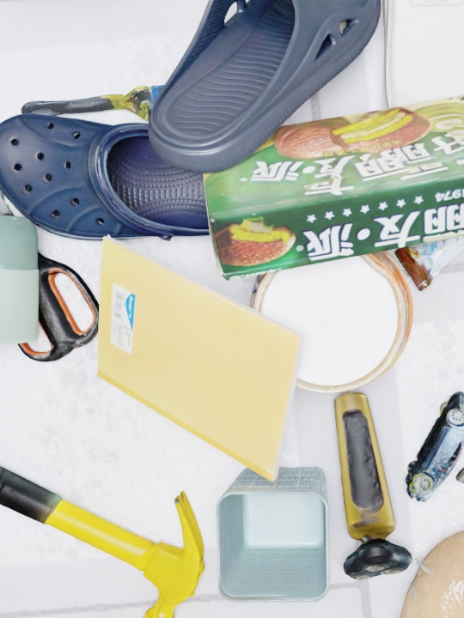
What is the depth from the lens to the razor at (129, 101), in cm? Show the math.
Edge pixels: (25, 103), (154, 103)
Physical size parallel to the image plane ≈ 11.6 cm
Size in pixels = 154 − 25 = 129 px
Focal length ≈ 790 px
Depth = focal length × physical size / size in pixels = 790 × 11.6 / 129 = 71.0 cm
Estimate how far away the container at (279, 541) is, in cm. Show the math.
Edge pixels: (280, 467), (280, 600)
Physical size parallel to the image plane ≈ 11.5 cm
Size in pixels = 600 − 467 = 133 px
Depth = focal length × physical size / size in pixels = 790 × 11.5 / 133 = 68.3 cm
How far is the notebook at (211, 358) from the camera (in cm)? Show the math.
Edge pixels: (105, 237), (272, 480)
Physical size parallel to the image plane ≈ 24.5 cm
Size in pixels = √((272 − 105)² + (480 − 237)²) = 295 px
Depth = focal length × physical size / size in pixels = 790 × 24.5 / 295 = 65.6 cm
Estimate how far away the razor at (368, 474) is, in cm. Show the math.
Edge pixels: (364, 394), (374, 576)
Physical size parallel to the image plane ≈ 16.3 cm
Size in pixels = √((374 − 364)² + (576 − 394)²) = 182 px
Depth = focal length × physical size / size in pixels = 790 × 16.3 / 182 = 70.8 cm
